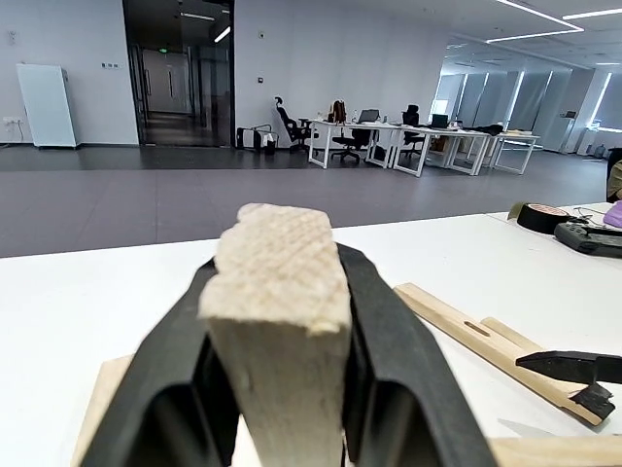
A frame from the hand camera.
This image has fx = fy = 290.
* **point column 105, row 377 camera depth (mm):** 249
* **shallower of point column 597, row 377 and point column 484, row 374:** point column 597, row 377
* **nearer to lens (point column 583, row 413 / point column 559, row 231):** point column 583, row 413
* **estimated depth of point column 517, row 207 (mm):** 778
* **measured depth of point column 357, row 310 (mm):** 62
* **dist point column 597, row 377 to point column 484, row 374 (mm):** 90
